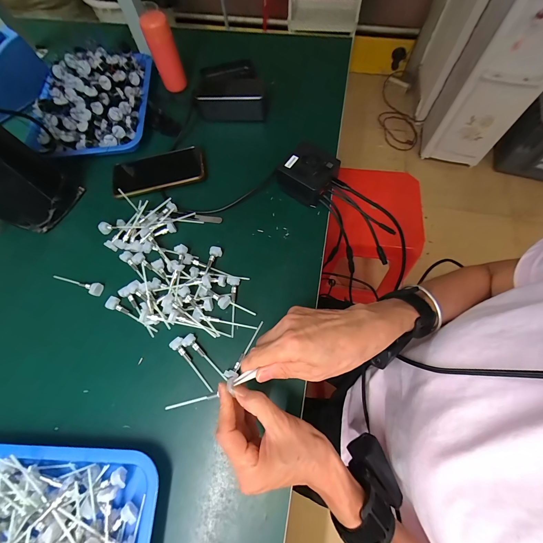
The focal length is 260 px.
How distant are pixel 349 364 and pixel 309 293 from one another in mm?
152

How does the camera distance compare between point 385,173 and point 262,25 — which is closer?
point 385,173

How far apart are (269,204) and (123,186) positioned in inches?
10.76

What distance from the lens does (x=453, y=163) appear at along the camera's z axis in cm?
152.5

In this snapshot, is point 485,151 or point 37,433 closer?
point 37,433

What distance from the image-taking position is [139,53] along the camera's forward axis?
577mm

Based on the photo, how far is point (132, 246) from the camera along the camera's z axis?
16.38 inches

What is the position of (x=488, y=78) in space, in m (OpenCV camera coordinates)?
(0.949, -0.845, 1.156)

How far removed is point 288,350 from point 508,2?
175.3cm

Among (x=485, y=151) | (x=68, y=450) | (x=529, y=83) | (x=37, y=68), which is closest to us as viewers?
(x=68, y=450)

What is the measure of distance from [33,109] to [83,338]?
437 mm

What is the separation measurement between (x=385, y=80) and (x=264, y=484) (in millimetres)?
2459

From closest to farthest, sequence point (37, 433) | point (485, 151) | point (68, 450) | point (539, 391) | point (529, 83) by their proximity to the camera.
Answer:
point (539, 391)
point (68, 450)
point (37, 433)
point (529, 83)
point (485, 151)

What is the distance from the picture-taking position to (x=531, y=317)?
214mm

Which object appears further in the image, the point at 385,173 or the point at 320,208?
the point at 385,173

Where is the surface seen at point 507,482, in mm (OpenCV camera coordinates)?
(158, 141, 176)

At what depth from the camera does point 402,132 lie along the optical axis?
1.681 meters

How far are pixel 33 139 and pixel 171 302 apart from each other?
42.5 cm

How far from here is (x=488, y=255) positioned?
164.1 centimetres

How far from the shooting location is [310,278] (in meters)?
0.397

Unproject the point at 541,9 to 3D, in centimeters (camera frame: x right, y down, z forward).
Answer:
(98.6, -95.8, 96.3)

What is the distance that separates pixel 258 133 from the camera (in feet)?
1.781

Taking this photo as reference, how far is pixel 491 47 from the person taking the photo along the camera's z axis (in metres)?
1.089
